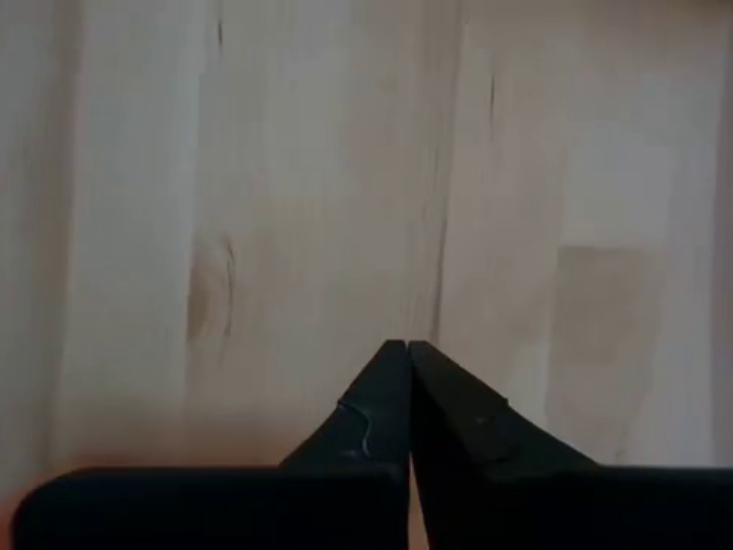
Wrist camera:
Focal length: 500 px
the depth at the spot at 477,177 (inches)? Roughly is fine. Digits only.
7
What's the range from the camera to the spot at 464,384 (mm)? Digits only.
82
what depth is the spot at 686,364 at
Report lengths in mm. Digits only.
206
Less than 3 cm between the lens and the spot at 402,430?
No.
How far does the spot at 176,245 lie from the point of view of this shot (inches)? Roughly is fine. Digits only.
7
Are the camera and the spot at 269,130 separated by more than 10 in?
No.
